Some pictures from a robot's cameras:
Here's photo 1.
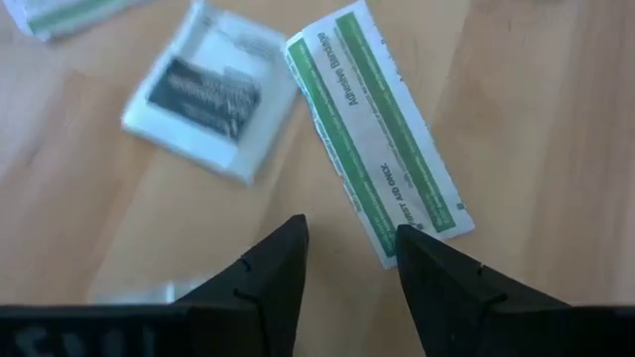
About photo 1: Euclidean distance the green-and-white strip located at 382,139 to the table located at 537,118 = 6.2 cm.
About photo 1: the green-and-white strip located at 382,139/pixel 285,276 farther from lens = The green-and-white strip located at 382,139.
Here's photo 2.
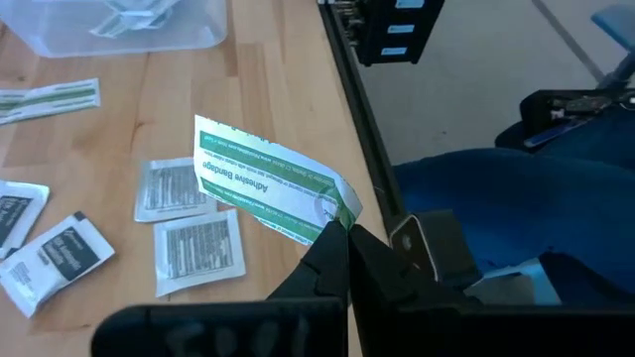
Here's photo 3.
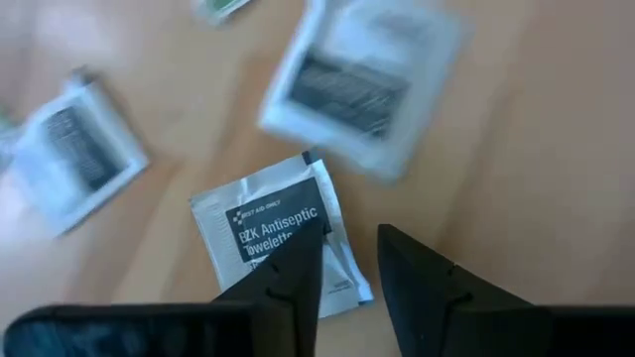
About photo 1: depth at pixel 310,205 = 10.9 cm.
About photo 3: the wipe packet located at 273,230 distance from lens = 11.4 cm.
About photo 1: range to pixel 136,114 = 11.2 cm.
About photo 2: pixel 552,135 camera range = 60.4 cm.
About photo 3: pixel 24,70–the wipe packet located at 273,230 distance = 13.0 cm.
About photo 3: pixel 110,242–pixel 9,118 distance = 7.3 cm.
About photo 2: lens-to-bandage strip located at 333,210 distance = 10.6 cm.
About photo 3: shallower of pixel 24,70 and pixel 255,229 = Pixel 255,229.
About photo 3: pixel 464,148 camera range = 10.1 cm.
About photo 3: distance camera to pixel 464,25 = 9.9 cm.
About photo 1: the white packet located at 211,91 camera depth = 11.6 cm.
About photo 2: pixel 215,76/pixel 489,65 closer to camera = Pixel 215,76.
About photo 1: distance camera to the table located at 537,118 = 12.2 cm.
